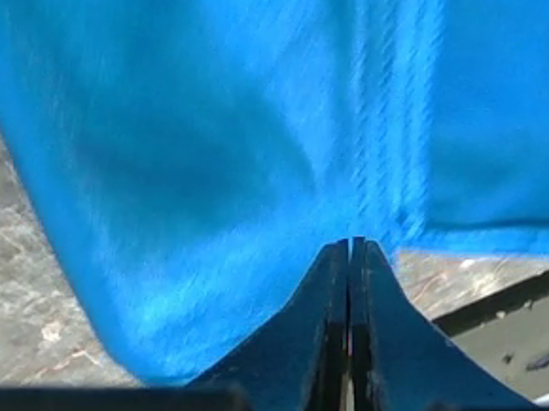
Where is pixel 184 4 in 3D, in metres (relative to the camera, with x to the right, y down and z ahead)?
(-0.015, -0.034, 0.128)

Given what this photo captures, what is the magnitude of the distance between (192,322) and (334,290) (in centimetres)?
6.9

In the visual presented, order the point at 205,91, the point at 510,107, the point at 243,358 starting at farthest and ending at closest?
the point at 510,107 → the point at 205,91 → the point at 243,358

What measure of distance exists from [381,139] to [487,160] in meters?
0.029

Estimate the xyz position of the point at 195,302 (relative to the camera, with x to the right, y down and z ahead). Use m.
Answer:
(-0.017, 0.022, 0.173)

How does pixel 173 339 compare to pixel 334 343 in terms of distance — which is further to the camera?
pixel 173 339

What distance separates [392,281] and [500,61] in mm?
63

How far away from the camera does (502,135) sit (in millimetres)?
170

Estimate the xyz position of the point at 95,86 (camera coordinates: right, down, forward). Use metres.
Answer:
(-0.031, -0.021, 0.135)

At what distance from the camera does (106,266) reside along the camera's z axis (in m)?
0.159

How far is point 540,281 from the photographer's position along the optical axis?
28.1cm

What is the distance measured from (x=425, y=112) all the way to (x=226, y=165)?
1.80 inches

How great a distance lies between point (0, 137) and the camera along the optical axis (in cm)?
13.8

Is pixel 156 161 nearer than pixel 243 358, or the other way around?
pixel 243 358

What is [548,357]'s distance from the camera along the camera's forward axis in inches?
13.24

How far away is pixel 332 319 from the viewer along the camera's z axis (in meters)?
0.102

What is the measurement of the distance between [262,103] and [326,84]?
0.046ft

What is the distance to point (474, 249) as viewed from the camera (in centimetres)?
19.5

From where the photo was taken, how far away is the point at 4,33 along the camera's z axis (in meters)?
0.121

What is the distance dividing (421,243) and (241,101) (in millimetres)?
71

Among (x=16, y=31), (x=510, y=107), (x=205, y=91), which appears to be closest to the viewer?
(x=16, y=31)

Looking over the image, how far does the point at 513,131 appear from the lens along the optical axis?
0.169 metres
